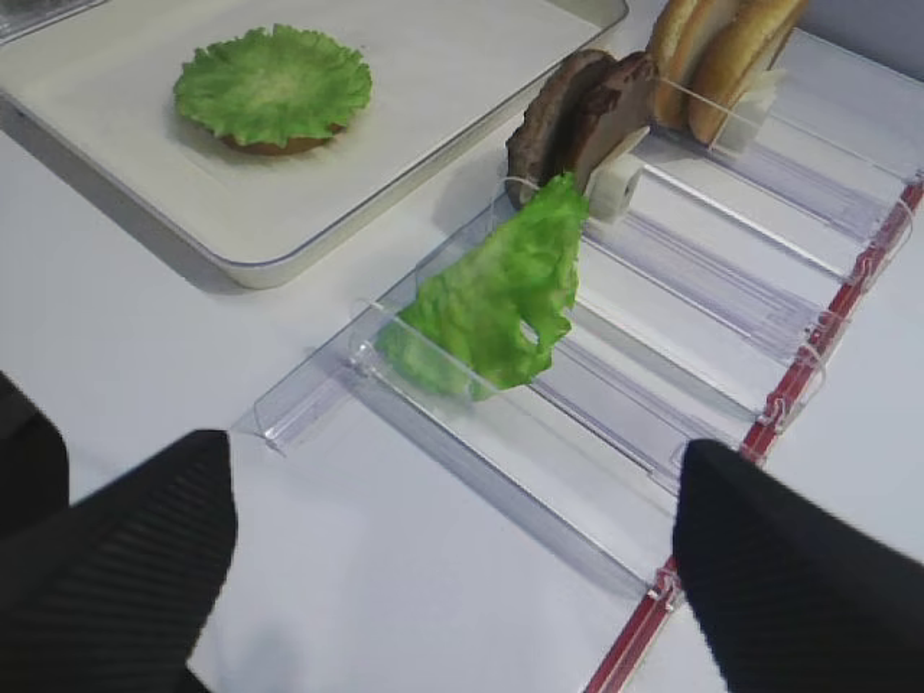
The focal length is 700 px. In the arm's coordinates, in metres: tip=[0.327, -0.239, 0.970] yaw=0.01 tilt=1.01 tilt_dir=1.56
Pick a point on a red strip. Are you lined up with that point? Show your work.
Red strip: pixel (637, 635)
Going straight down, the gripper lands at: (444, 669)
Gap right in the image ≈ 0.073 m
Gap up in the image ≈ 0.013 m
Image right, in the arm's axes = (cos(yaw), sin(yaw)) = (cos(0.01), sin(0.01)) = (1.000, 0.010)
Image up, in the arm's axes = (-sin(yaw), cos(yaw)) = (-0.010, 1.000)
Move = gap right × image right + gap up × image up = 0.073 × (1.000, 0.010) + 0.013 × (-0.010, 1.000) = (0.073, 0.014) m
Goal = tip + move = (0.327, -0.239) + (0.073, 0.014) = (0.400, -0.225) m
Distance to move = √(0.073² + 0.014²) = 0.074 m
Lined up (within 0.02 m)? 0.074 ≥ 0.02, so no
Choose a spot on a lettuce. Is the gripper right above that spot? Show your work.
Lettuce: pixel (264, 87)
Going straight down, the gripper lands at: (444, 669)
Gap right in the image ≈ -0.114 m
Gap up in the image ≈ 0.314 m
Image right, in the arm's axes = (cos(yaw), sin(yaw)) = (cos(0.01), sin(0.01)) = (1.000, 0.010)
Image up, in the arm's axes = (-sin(yaw), cos(yaw)) = (-0.010, 1.000)
Move = gap right × image right + gap up × image up = -0.114 × (1.000, 0.010) + 0.314 × (-0.010, 1.000) = (-0.117, 0.313) m
Goal = tip + move = (0.327, -0.239) + (-0.117, 0.313) = (0.210, 0.074) m
Distance to move = √((-0.117)² + 0.313²) = 0.334 m
Lined up (within 0.02 m)? 0.334 ≥ 0.02, so no
